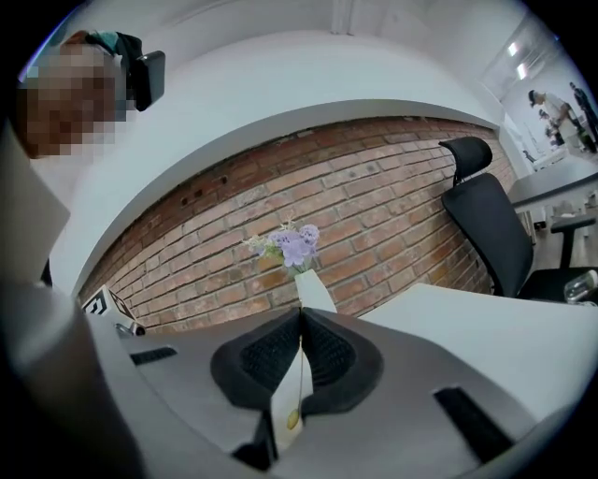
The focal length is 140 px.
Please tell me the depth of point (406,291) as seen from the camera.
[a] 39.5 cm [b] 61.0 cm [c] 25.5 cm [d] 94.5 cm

a

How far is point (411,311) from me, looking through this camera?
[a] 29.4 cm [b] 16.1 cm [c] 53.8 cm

a

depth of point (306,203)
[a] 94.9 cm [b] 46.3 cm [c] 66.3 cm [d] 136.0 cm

b

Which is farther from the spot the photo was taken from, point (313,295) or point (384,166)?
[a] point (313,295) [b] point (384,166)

b

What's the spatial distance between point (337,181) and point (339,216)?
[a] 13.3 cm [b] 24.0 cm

a

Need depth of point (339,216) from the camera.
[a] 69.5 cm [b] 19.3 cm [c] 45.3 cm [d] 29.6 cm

c

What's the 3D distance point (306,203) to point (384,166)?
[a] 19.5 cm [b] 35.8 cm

b

